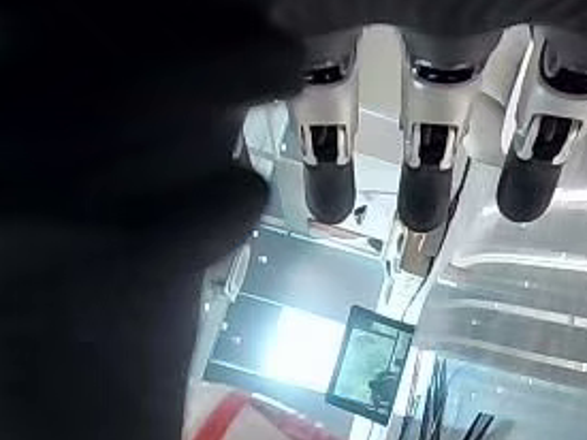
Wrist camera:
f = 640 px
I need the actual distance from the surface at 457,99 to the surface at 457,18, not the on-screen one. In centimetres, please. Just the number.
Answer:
7
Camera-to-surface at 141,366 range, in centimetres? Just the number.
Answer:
6
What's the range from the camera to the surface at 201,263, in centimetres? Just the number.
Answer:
6
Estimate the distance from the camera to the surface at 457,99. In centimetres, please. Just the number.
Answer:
16
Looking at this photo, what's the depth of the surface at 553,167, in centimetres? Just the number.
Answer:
17
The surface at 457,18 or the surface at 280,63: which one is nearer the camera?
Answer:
surface at 280,63
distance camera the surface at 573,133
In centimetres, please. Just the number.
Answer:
15
